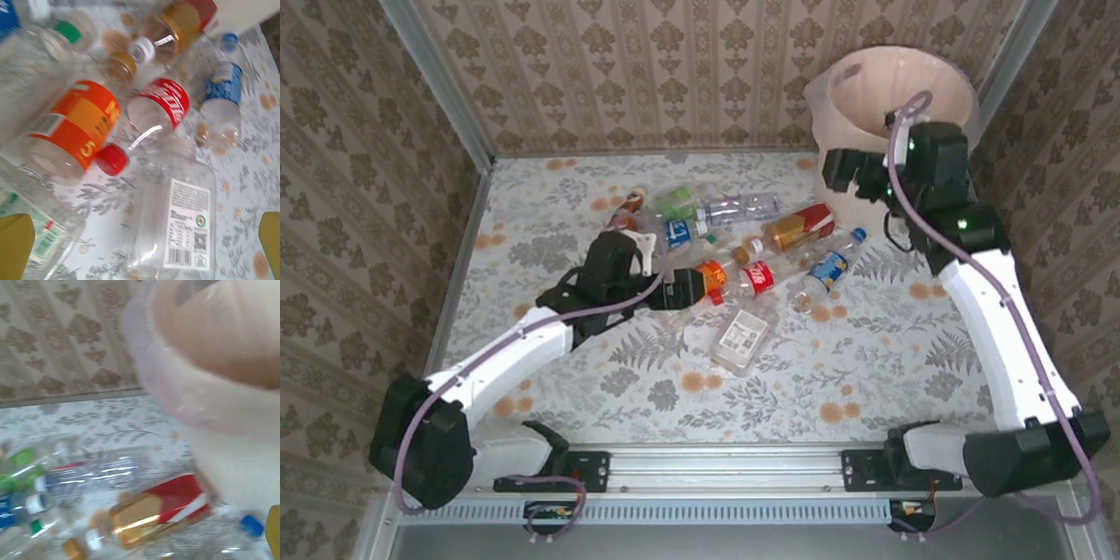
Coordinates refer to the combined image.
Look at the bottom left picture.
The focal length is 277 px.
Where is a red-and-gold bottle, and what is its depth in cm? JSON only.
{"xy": [159, 510], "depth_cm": 37.8}
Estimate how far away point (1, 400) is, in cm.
73.3
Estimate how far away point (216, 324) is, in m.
0.372
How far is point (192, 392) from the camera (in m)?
0.215
